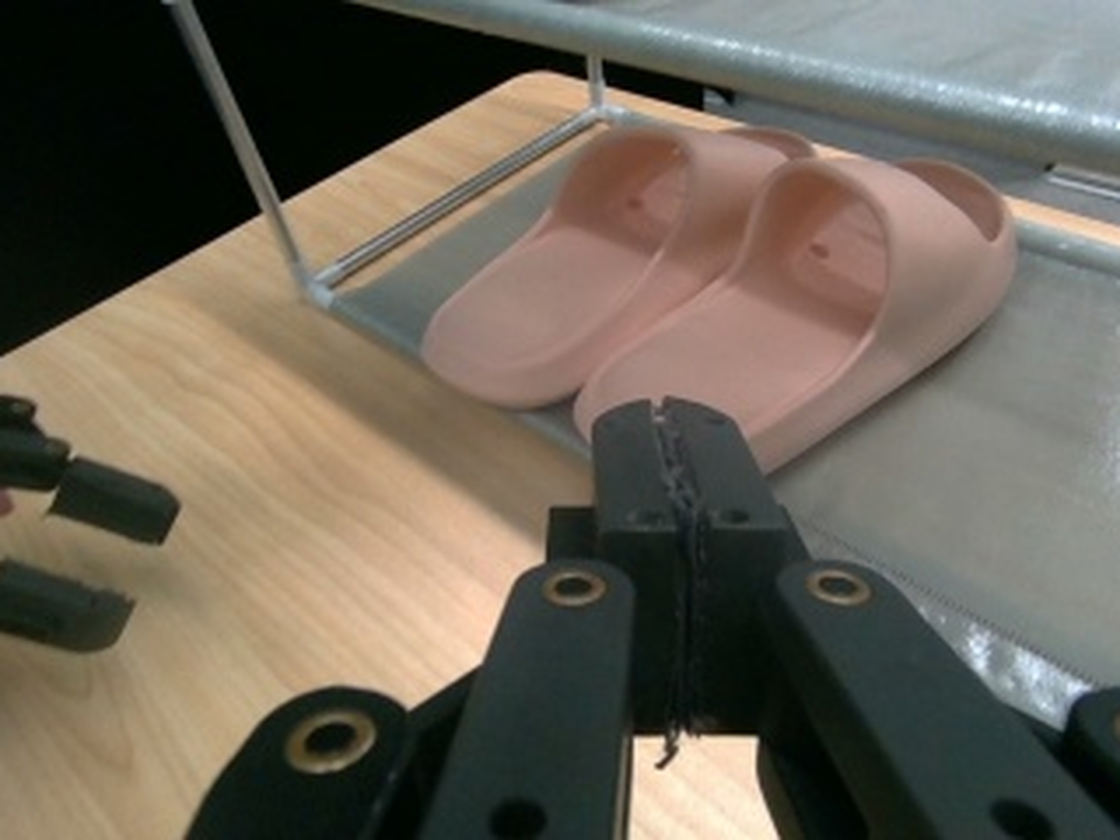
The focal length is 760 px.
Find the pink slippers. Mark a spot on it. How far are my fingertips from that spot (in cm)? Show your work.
Where the fingertips would meet: at (653, 463), depth ≈ 11.2 cm
Pink slippers: at (729, 264), depth ≈ 37.7 cm
Ahead = object depth - fingertip depth = 37.7 - 11.2 = 26.5 cm
Right of the fingertips ≈ 5.9 cm
Down from the fingertips ≈ -8.3 cm
Straight-line distance = √(ahead² + right² + down²) = √(26.5² + 5.9² + (-8.3)²) = 28.4 cm
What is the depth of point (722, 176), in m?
0.36
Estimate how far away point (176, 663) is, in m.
0.29
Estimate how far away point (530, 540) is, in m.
0.31
